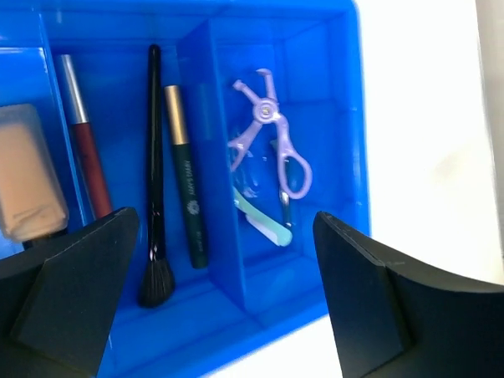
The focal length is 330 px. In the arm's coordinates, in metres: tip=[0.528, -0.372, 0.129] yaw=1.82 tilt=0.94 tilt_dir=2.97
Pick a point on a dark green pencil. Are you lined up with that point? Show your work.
Dark green pencil: pixel (188, 203)
Spot straight below the gripper: (165, 197)
Error right in the image ≈ 0.016 m
Error up in the image ≈ -0.004 m
Image right, in the arm's axes = (cos(yaw), sin(yaw)) = (cos(1.82), sin(1.82)) = (-0.247, 0.969)
Image up, in the arm's axes = (-sin(yaw), cos(yaw)) = (-0.969, -0.247)
Move = error right × image right + error up × image up = 0.016 × (-0.247, 0.969) + (-0.004) × (-0.969, -0.247) = (0.000, 0.016) m
Goal = tip + move = (0.528, -0.372) + (0.000, 0.016) = (0.528, -0.356) m
Distance to move = √(0.000² + 0.016²) = 0.016 m
Lined up (within 0.02 m)? 0.016 < 0.02, so yes
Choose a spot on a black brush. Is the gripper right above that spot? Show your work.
Black brush: pixel (155, 194)
Spot straight below the gripper: (165, 197)
Error right in the image ≈ -0.008 m
Error up in the image ≈ 0.003 m
Image right, in the arm's axes = (cos(yaw), sin(yaw)) = (cos(1.82), sin(1.82)) = (-0.247, 0.969)
Image up, in the arm's axes = (-sin(yaw), cos(yaw)) = (-0.969, -0.247)
Move = error right × image right + error up × image up = -0.008 × (-0.247, 0.969) + 0.003 × (-0.969, -0.247) = (-0.001, -0.008) m
Goal = tip + move = (0.528, -0.372) + (-0.001, -0.008) = (0.527, -0.380) m
Distance to move = √((-0.001)² + (-0.008)²) = 0.008 m
Lined up (within 0.02 m)? 0.008 < 0.02, so yes
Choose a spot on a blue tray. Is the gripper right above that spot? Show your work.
Blue tray: pixel (337, 102)
Spot straight below the gripper: (165, 197)
Error right in the image ≈ 0.099 m
Error up in the image ≈ 0.066 m
Image right, in the arm's axes = (cos(yaw), sin(yaw)) = (cos(1.82), sin(1.82)) = (-0.247, 0.969)
Image up, in the arm's axes = (-sin(yaw), cos(yaw)) = (-0.969, -0.247)
Move = error right × image right + error up × image up = 0.099 × (-0.247, 0.969) + 0.066 × (-0.969, -0.247) = (-0.088, 0.080) m
Goal = tip + move = (0.528, -0.372) + (-0.088, 0.080) = (0.440, -0.292) m
Distance to move = √((-0.088)² + 0.080²) = 0.119 m
Lined up (within 0.02 m)? 0.119 ≥ 0.02, so no
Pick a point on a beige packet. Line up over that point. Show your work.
Beige packet: pixel (16, 173)
Spot straight below the gripper: (165, 197)
Error right in the image ≈ -0.084 m
Error up in the image ≈ 0.018 m
Image right, in the arm's axes = (cos(yaw), sin(yaw)) = (cos(1.82), sin(1.82)) = (-0.247, 0.969)
Image up, in the arm's axes = (-sin(yaw), cos(yaw)) = (-0.969, -0.247)
Move = error right × image right + error up × image up = -0.084 × (-0.247, 0.969) + 0.018 × (-0.969, -0.247) = (0.003, -0.086) m
Goal = tip + move = (0.528, -0.372) + (0.003, -0.086) = (0.531, -0.458) m
Distance to move = √(0.003² + (-0.086)²) = 0.086 m
Lined up before the move (within 0.02 m)? 0.086 ≥ 0.02, so no
